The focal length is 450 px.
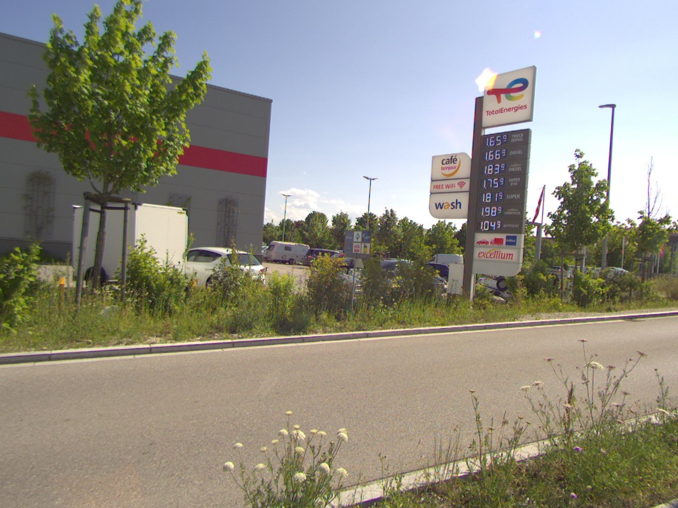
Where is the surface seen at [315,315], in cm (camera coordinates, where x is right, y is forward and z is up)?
(-43, 818, -109)

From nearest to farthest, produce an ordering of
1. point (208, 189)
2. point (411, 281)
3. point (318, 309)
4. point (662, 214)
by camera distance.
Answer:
point (318, 309) < point (411, 281) < point (662, 214) < point (208, 189)

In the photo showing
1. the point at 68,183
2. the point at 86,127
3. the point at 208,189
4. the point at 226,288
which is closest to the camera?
the point at 86,127

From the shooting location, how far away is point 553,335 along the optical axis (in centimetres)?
783

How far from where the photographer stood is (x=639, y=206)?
1859cm

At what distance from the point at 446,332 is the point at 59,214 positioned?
61.6ft

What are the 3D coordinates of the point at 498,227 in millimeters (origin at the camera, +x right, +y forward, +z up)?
(4304, 12035, 673)

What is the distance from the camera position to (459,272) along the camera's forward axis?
13.6 m

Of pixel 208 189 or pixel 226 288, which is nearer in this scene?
pixel 226 288

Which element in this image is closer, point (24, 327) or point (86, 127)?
point (24, 327)

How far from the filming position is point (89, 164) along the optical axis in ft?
25.3

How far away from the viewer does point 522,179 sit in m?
11.6

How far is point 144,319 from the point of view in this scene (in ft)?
24.1

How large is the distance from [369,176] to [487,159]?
87.6ft

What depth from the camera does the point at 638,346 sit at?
285 inches

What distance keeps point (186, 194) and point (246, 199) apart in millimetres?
3080

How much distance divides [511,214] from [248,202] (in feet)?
50.4

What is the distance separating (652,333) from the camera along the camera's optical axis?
8.46m

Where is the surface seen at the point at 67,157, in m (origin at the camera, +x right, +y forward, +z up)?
(-4.84, 7.92, 1.66)

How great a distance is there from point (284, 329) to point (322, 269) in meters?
2.21

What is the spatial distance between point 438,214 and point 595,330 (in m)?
5.79

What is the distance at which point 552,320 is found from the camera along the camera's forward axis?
947 cm

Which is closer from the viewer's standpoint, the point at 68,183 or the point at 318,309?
the point at 318,309
